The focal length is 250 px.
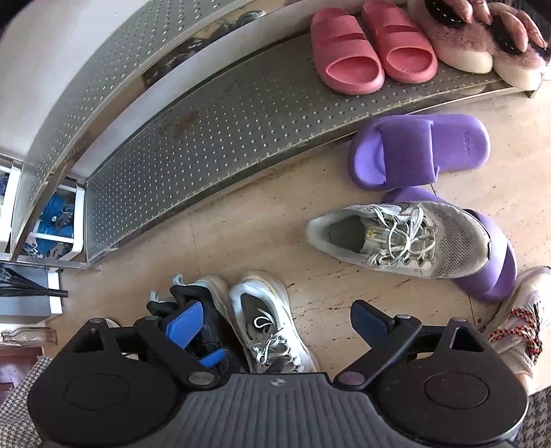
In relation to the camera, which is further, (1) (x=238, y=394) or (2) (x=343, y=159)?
(2) (x=343, y=159)

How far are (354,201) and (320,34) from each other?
12.31 inches

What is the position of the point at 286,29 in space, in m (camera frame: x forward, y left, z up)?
(0.408, -0.021, 0.457)

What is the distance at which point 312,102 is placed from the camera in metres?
0.39

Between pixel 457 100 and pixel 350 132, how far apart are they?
22.5cm

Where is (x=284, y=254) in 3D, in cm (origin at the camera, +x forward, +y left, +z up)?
(43.0, -1.4, -2.2)

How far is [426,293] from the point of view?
1.100 ft

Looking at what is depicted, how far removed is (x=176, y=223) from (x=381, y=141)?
44.3 centimetres

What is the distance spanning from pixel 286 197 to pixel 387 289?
231 millimetres

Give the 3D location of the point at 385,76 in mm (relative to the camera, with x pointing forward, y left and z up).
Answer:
(344, -189, 286)

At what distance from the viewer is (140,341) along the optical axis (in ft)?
0.24

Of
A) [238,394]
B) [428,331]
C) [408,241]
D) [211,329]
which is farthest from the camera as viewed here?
[211,329]

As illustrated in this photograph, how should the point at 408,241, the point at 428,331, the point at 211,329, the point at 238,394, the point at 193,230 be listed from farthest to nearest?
the point at 193,230, the point at 211,329, the point at 408,241, the point at 428,331, the point at 238,394

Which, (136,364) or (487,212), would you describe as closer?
(136,364)

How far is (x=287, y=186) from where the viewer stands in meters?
0.44

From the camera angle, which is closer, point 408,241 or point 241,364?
point 408,241

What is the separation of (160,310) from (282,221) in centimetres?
26.3

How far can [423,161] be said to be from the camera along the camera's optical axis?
0.937 feet

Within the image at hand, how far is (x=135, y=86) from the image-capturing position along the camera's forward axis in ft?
0.82

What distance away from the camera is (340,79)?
0.34 metres

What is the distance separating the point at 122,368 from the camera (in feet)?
0.17

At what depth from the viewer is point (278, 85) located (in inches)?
16.76

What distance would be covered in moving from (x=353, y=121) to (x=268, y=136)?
149 millimetres
